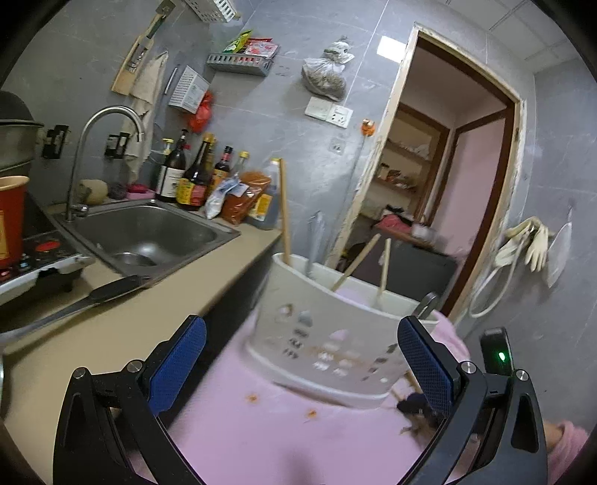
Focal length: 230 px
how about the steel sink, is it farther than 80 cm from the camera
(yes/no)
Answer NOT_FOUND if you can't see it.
No.
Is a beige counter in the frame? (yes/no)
Yes.
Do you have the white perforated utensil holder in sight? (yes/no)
Yes.
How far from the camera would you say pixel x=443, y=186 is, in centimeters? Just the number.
176.1
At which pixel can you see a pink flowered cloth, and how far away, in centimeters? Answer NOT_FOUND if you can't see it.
x=243, y=429, 15.5 cm
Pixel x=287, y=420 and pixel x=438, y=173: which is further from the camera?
pixel x=438, y=173
